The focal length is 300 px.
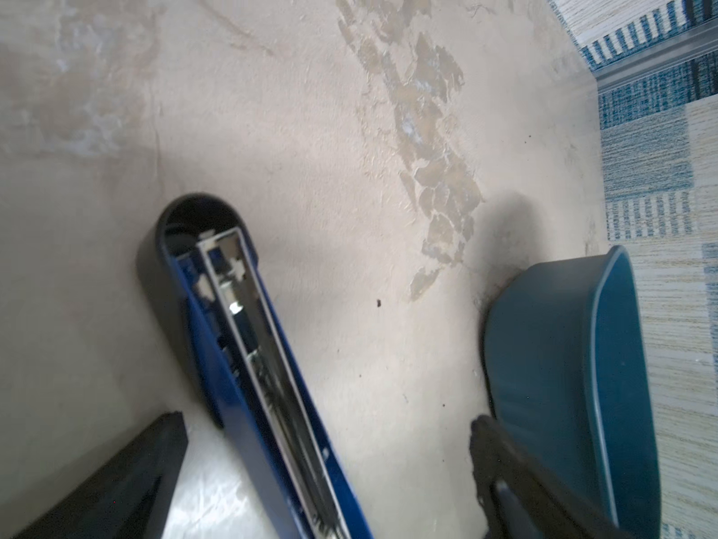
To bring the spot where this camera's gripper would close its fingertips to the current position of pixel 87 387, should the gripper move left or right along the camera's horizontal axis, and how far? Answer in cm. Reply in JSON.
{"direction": "left", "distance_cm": 6.5}

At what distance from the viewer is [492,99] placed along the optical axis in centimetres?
27.4

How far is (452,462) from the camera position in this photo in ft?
0.66

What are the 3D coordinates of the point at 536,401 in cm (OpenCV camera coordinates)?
(10.9, 7.7, 20.7)

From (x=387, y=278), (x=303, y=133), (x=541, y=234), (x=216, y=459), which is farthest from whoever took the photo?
(x=541, y=234)

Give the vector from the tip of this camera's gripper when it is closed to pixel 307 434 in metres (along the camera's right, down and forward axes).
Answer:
(-0.004, -0.001, -0.002)

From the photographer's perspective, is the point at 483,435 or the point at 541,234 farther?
the point at 541,234

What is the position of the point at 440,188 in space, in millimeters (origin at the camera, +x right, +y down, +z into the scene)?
(54, -52, 210)

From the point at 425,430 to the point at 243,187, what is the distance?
161 mm

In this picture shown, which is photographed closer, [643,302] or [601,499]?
[601,499]

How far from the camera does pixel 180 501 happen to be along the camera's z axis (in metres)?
0.10

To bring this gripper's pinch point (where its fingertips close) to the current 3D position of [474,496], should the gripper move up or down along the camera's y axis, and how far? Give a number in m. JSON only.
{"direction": "down", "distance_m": 0.095}

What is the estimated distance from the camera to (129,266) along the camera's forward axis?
0.09 meters

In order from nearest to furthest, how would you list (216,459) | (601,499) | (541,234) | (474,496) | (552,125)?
(216,459), (601,499), (474,496), (541,234), (552,125)

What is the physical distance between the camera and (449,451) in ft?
0.66

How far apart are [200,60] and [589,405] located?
241 millimetres

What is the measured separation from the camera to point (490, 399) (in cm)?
24.3

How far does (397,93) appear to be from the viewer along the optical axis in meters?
0.18

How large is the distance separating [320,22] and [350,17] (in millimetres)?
24

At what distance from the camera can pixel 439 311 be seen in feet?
0.66

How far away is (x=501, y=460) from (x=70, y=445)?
0.12m

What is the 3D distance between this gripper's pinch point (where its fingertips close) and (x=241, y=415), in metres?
0.03

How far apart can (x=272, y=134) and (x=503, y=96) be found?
255 millimetres

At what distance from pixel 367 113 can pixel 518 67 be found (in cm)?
25.1

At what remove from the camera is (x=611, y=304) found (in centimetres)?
29.7

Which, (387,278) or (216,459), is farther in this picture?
(387,278)

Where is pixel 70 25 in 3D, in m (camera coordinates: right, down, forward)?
(-0.085, -0.067, 0.077)
